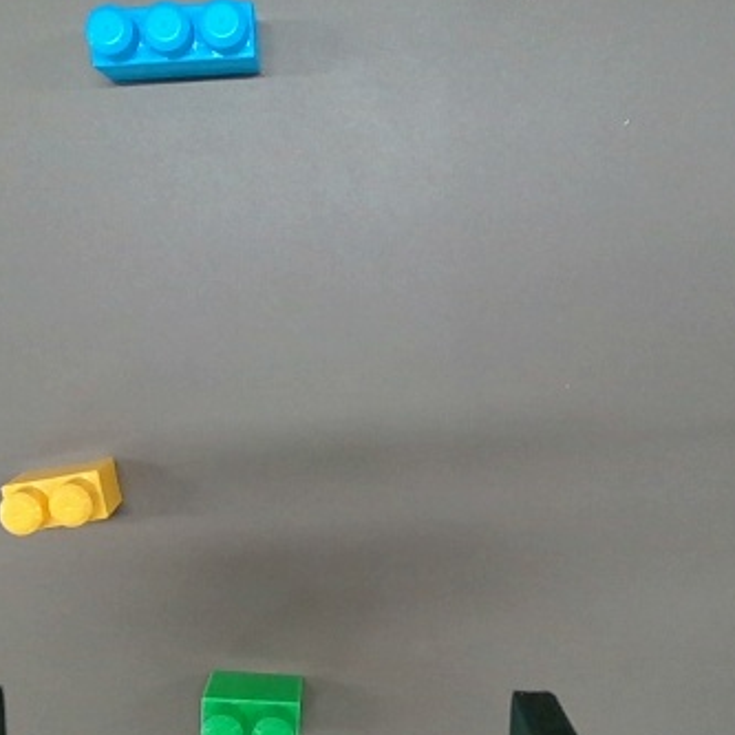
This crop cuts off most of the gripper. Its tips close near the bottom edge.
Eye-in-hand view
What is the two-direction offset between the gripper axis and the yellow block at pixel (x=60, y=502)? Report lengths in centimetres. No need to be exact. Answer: 14 cm to the left and 4 cm down.
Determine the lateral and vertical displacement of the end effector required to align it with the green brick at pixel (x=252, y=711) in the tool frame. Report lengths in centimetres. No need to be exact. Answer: 3 cm to the left and 18 cm down.
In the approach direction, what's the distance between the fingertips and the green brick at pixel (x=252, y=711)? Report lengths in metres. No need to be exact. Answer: 0.36 m.
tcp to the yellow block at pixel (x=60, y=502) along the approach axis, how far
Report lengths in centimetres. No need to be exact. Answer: 35 cm.
